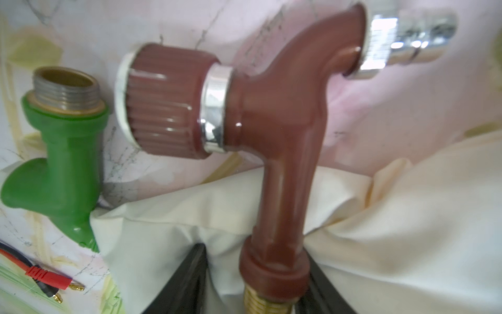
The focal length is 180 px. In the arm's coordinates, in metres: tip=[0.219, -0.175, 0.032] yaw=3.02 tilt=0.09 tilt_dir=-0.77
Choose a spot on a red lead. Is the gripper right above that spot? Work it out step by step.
Red lead: pixel (49, 277)
Going straight down, the gripper lands at: (250, 218)
Gap right in the picture ≈ -0.181 m
Gap up in the picture ≈ -0.076 m
Picture right, in the arm's axes = (cos(yaw), sin(yaw)) = (cos(3.02), sin(3.02)) = (-0.993, 0.121)
Picture up, in the arm's axes = (-sin(yaw), cos(yaw)) = (-0.121, -0.993)
Move = gap right × picture right + gap up × picture up = -0.181 × (-0.993, 0.121) + (-0.076) × (-0.121, -0.993) = (0.189, 0.054) m
Goal = tip + move = (0.219, -0.175) + (0.189, 0.054) = (0.408, -0.121) m
Distance to move = √(0.189² + 0.054²) = 0.197 m
Lined up (within 0.02 m)? 0.197 ≥ 0.02, so no
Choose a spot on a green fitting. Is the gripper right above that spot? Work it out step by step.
Green fitting: pixel (59, 163)
Going straight down, the gripper lands at: (250, 218)
Gap right in the picture ≈ -0.090 m
Gap up in the picture ≈ 0.046 m
Picture right, in the arm's axes = (cos(yaw), sin(yaw)) = (cos(3.02), sin(3.02)) = (-0.993, 0.121)
Picture up, in the arm's axes = (-sin(yaw), cos(yaw)) = (-0.121, -0.993)
Move = gap right × picture right + gap up × picture up = -0.090 × (-0.993, 0.121) + 0.046 × (-0.121, -0.993) = (0.084, -0.057) m
Goal = tip + move = (0.219, -0.175) + (0.084, -0.057) = (0.303, -0.232) m
Distance to move = √(0.084² + (-0.057)²) = 0.102 m
Lined up (within 0.02 m)? 0.102 ≥ 0.02, so no
